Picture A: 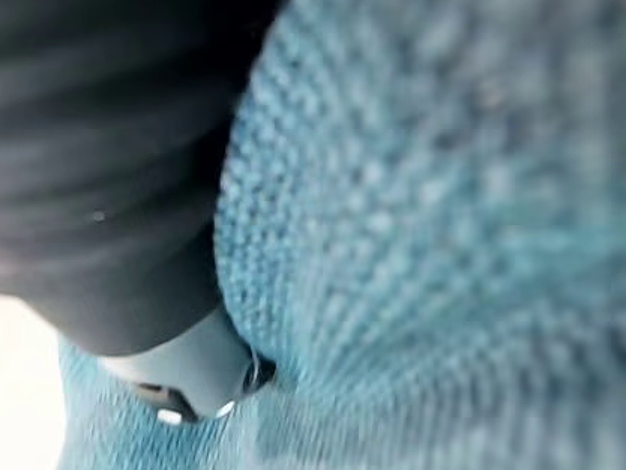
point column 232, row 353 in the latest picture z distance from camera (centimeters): 10.2
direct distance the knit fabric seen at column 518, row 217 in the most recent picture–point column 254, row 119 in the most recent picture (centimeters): 3.9
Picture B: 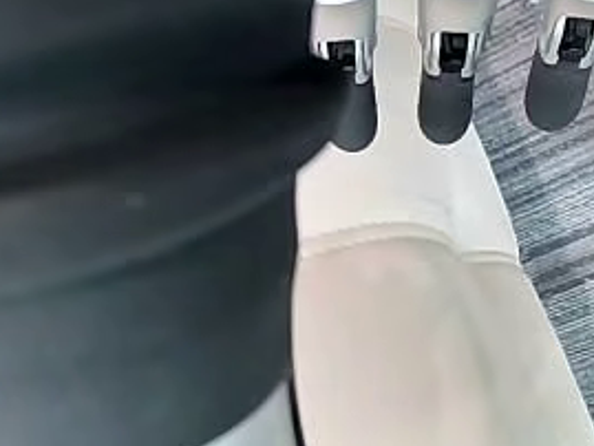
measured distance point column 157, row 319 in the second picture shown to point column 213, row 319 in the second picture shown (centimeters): 0.5
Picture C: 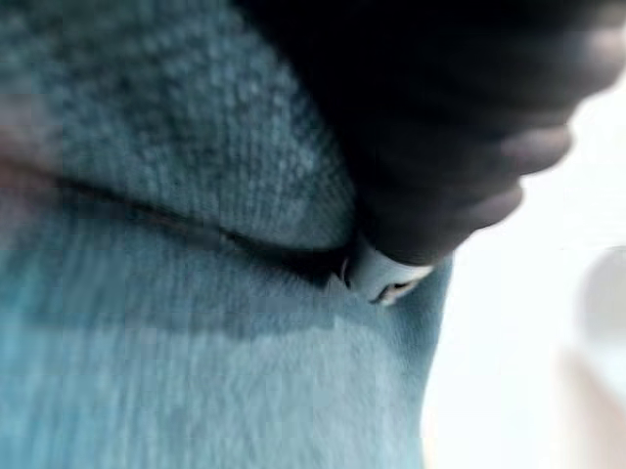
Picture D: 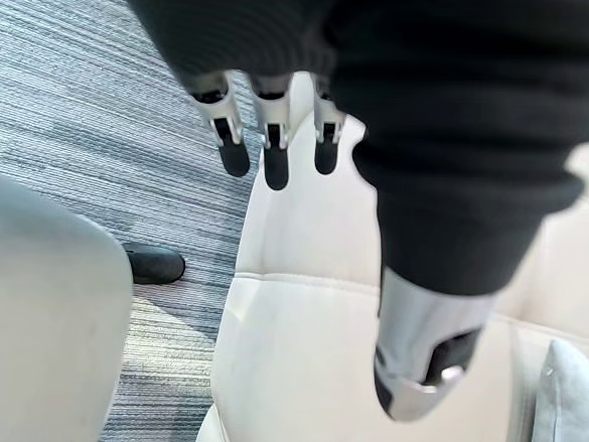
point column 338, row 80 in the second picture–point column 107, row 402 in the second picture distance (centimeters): 3.9
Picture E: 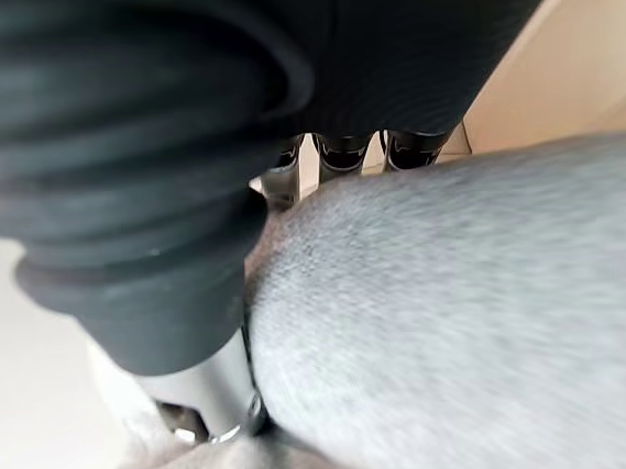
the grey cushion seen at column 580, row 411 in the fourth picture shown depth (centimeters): 28.5
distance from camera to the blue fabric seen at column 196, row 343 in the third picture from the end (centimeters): 7.4
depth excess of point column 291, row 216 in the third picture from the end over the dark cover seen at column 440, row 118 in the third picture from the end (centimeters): 2.7
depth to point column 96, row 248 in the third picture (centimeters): 7.0
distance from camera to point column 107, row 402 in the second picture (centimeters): 6.8
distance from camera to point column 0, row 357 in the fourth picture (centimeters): 9.9
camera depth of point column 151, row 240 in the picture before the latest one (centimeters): 56.5
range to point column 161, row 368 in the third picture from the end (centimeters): 6.9
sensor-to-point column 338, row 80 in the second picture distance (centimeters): 7.0
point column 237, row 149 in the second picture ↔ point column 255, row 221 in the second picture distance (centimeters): 0.9
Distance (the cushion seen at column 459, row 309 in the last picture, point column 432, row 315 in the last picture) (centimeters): 0.5
